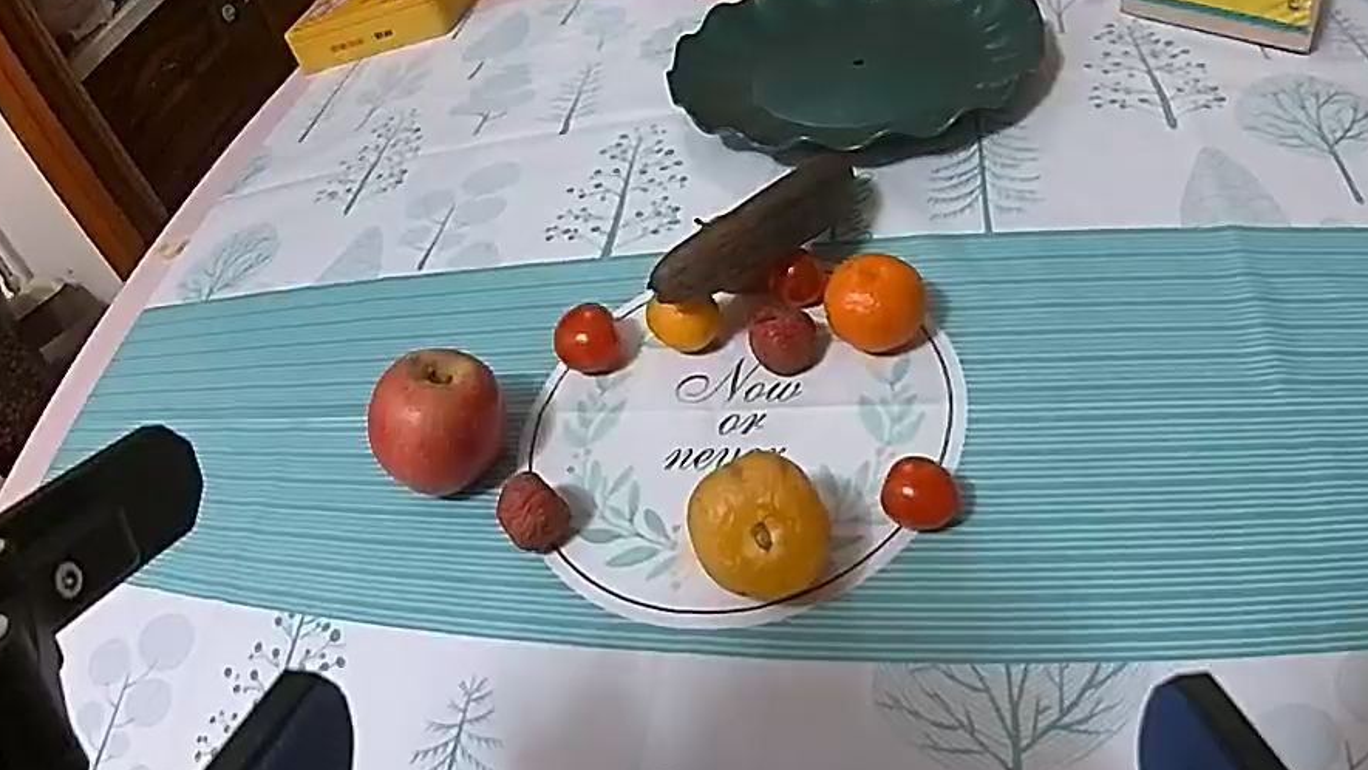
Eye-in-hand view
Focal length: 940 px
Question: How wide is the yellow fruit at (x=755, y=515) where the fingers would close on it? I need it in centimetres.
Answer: 5 cm

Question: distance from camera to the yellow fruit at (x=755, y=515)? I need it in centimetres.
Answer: 33 cm

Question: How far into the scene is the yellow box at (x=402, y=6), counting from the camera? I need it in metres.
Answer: 0.78 m

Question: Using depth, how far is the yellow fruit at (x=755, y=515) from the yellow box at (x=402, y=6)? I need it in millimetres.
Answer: 683 mm

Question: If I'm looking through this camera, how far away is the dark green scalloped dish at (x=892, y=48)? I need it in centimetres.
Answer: 58 cm

